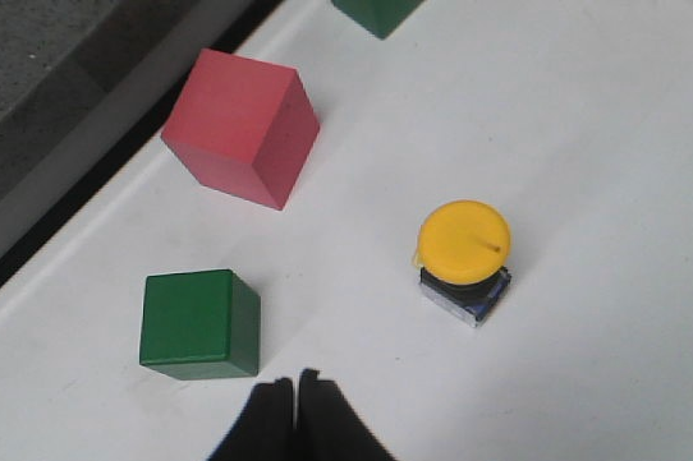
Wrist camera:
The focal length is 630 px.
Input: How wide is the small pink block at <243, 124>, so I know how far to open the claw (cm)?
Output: ~8.0cm.
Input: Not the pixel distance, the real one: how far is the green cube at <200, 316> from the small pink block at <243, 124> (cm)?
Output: ~10.3cm.
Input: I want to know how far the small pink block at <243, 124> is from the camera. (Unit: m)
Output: ~0.332m.
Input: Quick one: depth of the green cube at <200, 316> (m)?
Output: ~0.315m.
